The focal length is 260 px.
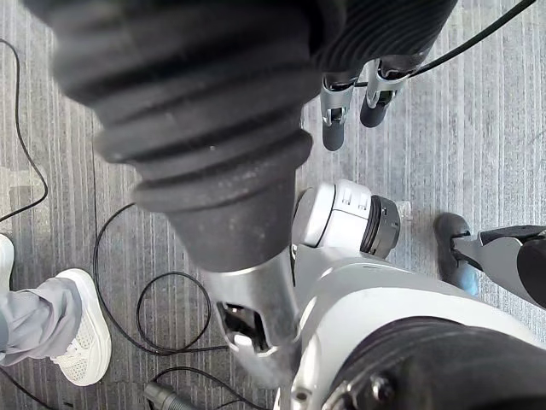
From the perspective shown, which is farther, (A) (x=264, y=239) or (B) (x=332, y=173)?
(B) (x=332, y=173)

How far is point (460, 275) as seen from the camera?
1.862 feet

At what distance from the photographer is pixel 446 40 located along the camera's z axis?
1.842ft

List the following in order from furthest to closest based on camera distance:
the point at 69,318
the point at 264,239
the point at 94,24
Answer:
the point at 69,318 > the point at 264,239 > the point at 94,24

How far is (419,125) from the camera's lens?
583 mm

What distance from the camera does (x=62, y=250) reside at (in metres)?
0.643

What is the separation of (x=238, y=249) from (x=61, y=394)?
904 millimetres

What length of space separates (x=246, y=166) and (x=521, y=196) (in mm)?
790

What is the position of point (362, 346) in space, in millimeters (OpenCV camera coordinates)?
(36, 49, 97)

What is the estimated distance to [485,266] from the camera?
0.451 meters

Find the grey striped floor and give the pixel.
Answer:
(478, 128)

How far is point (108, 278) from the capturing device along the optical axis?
631mm

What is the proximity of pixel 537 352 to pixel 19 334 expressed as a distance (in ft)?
2.211

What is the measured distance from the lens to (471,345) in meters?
0.088

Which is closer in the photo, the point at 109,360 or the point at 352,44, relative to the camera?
the point at 352,44

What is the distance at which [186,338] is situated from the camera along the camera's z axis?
619 millimetres

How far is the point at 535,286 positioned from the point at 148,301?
714 mm

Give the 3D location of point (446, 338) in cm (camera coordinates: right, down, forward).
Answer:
(6.5, 4.4, 9.2)
